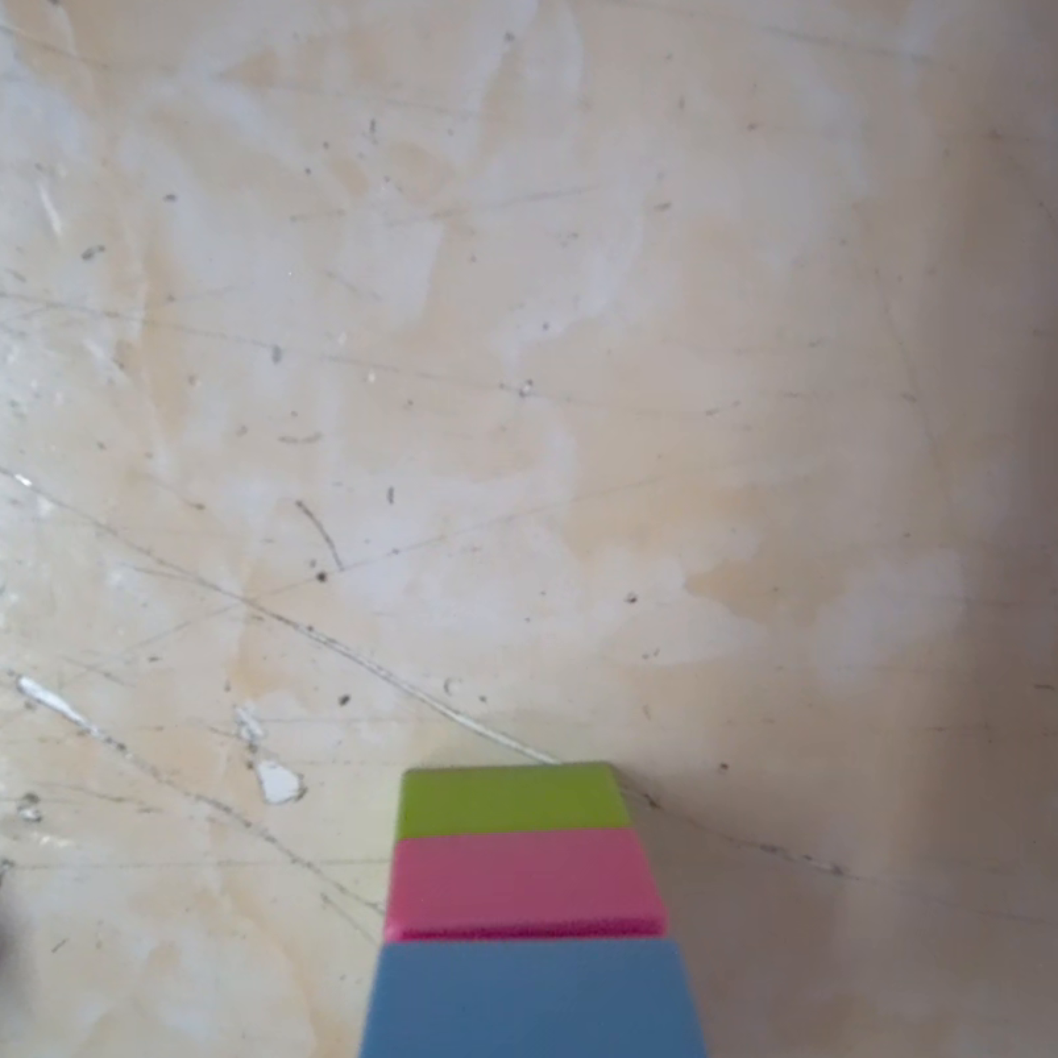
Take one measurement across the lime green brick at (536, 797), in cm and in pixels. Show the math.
Physical size: about 3.1 cm
Opposite edges: (399, 805), (620, 793)
Size in pixels = sqrt((620 - 399)^2 + (805 - 793)^2) = 221 px
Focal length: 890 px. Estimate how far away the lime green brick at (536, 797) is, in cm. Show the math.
Distance = focal length * physical size / size in pixels = 890 * 3.1 / 221 = 12.5 cm
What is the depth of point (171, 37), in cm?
10.5
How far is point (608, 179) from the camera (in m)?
0.112
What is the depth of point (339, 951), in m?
0.141
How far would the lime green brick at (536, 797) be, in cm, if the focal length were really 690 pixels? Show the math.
Distance = focal length * physical size / size in pixels = 690 * 3.1 / 221 = 9.7 cm
